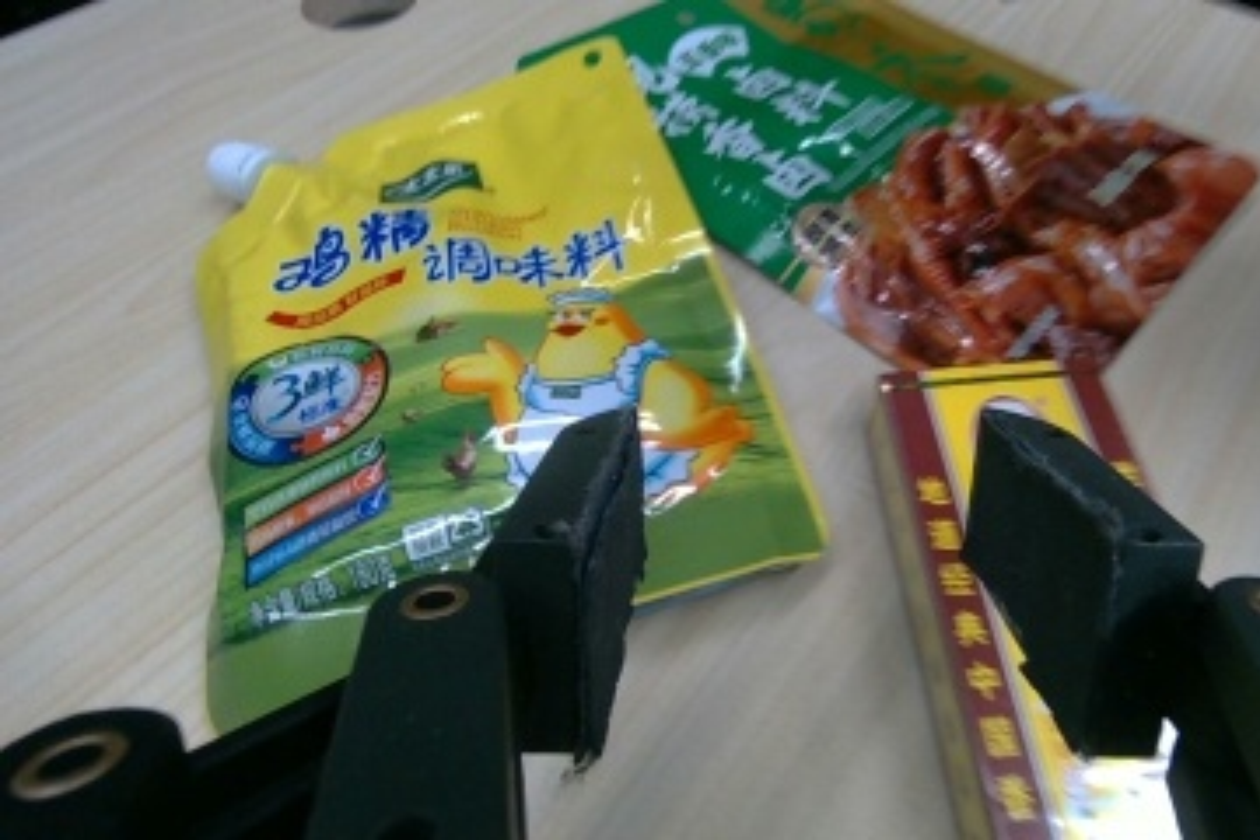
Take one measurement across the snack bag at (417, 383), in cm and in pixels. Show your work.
Physical span ≈ 13.6 cm
Endpoints: (216, 442), (727, 293)
Span in the image = √((727 - 216)² + (442 - 293)²) = 532 px
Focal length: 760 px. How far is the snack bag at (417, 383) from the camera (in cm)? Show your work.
Distance from the camera = focal length × physical span / span in the image = 760 × 13.6 / 532 = 19.4 cm
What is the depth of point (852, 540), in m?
0.20
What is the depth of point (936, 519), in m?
0.17
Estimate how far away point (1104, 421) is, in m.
0.19
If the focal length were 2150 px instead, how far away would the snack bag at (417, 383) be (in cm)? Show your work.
Distance from the camera = focal length × physical span / span in the image = 2150 × 13.6 / 532 = 55.0 cm
